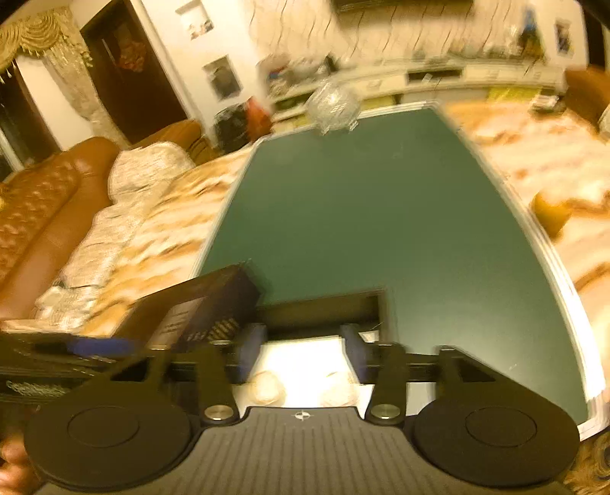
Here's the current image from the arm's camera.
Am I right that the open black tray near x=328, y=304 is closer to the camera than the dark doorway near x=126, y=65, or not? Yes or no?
yes
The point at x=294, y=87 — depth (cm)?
About 180.5 cm from the camera.
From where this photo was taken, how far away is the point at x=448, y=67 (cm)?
About 150.0 cm from the camera.
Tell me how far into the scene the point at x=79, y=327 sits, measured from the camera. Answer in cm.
75.5 cm or so.
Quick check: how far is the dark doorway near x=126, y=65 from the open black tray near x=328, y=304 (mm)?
About 3278 mm.
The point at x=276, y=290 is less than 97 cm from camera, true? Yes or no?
yes
